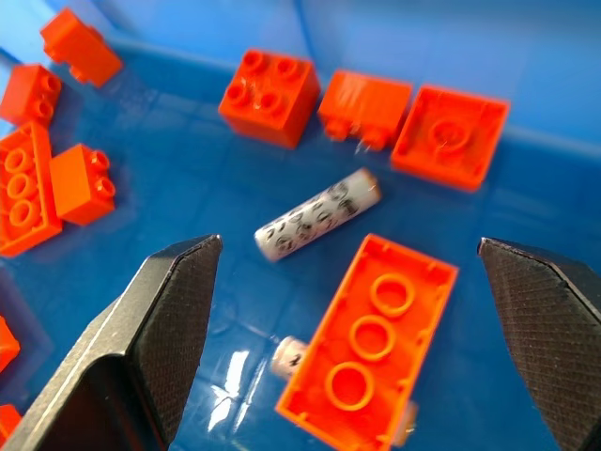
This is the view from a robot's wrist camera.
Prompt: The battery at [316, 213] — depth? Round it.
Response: roughly 14 centimeters

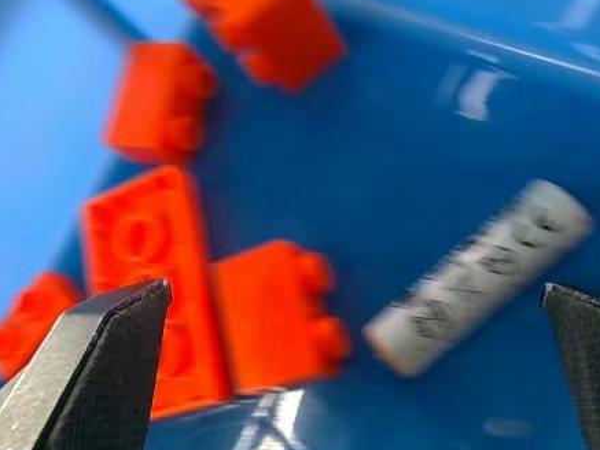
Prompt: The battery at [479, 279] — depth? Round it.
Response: roughly 11 centimeters

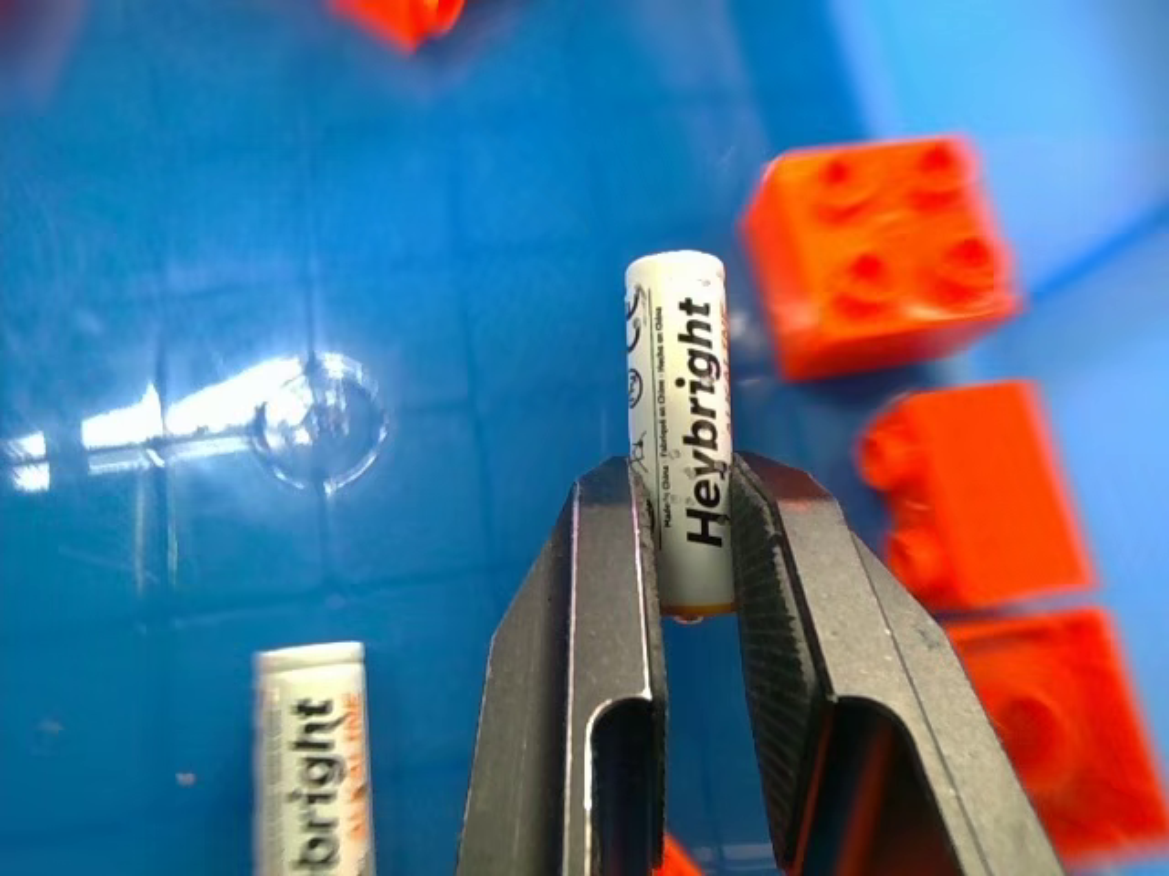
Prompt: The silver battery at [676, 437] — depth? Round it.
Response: roughly 9 centimeters

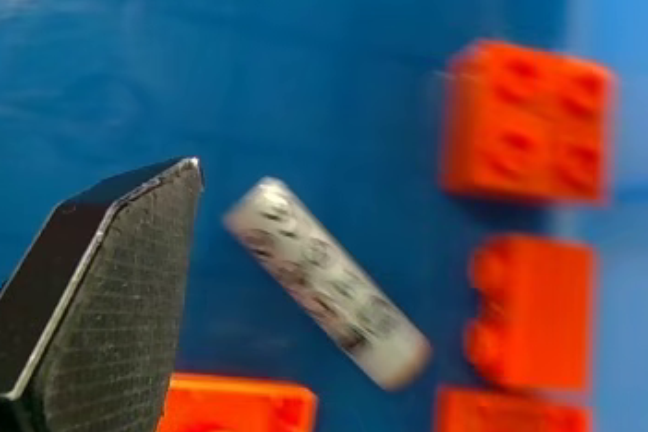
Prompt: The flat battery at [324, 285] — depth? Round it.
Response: roughly 14 centimeters

